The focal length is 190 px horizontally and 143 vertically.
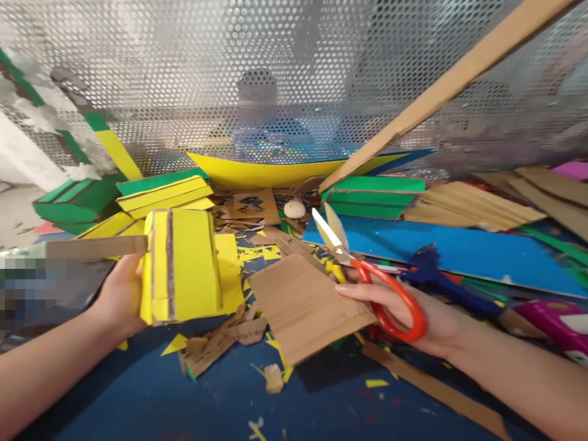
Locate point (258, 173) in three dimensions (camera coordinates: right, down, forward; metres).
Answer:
(-0.076, -0.131, 0.401)

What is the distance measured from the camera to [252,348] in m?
0.23

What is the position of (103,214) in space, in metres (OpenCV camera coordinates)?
(-0.374, -0.017, 0.314)

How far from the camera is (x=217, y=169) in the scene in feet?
1.24

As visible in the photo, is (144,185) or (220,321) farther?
(144,185)

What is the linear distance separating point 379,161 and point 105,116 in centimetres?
59.4

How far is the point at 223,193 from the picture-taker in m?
0.50

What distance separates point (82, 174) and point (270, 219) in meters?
0.42

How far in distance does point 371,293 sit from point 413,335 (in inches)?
2.10

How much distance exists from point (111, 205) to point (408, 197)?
57.8cm

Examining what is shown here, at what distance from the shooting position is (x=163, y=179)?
389 millimetres

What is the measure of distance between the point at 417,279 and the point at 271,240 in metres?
0.25

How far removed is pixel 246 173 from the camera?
39.7 centimetres

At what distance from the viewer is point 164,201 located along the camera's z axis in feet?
1.12

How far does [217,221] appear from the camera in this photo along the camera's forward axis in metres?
0.42

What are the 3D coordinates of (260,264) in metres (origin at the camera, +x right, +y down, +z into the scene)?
(-0.063, 0.106, 0.346)

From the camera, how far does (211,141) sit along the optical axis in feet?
2.48

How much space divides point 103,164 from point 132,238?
13.67 inches

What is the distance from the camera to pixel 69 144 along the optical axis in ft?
0.98
